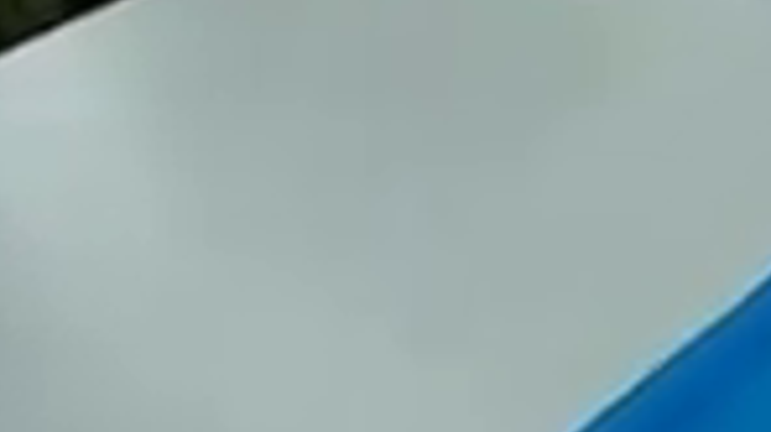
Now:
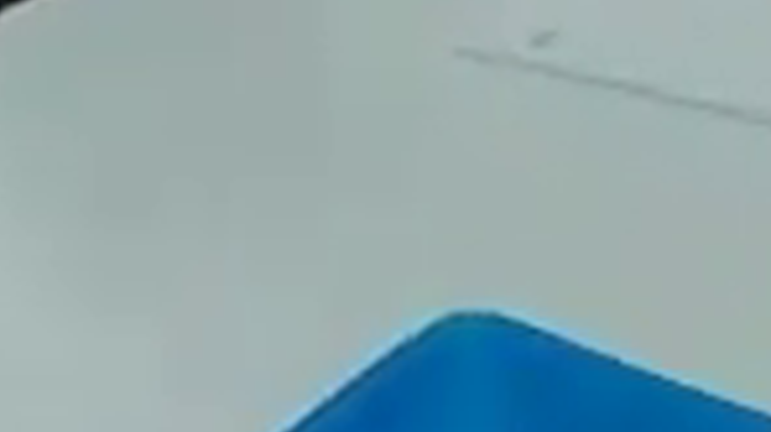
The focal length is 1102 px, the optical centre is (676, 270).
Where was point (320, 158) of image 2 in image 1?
[636, 79]
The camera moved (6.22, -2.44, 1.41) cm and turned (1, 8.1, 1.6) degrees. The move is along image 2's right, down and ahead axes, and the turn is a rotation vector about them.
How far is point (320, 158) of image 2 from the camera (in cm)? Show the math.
Match in image 1: (636, 79)
Lens distortion: too large to triangulate
Depth ≈ 42.7 cm
